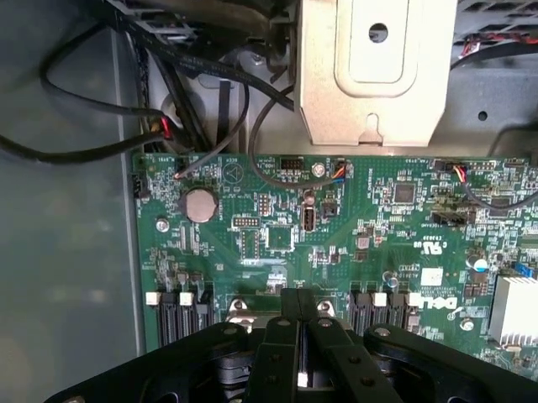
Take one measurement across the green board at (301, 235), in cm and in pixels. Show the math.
Actual span ~ 23.6 cm
Edges: (137, 205), (514, 274)
Span in the image = sqrt((514 - 137)**2 + (274 - 205)**2) = 383 px
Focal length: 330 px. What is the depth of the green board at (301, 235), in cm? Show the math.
Distance = focal length * actual span / span in the image = 330 * 23.6 / 383 = 20.3 cm
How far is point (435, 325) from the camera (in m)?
0.21
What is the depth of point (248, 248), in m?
0.20
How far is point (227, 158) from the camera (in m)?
0.19
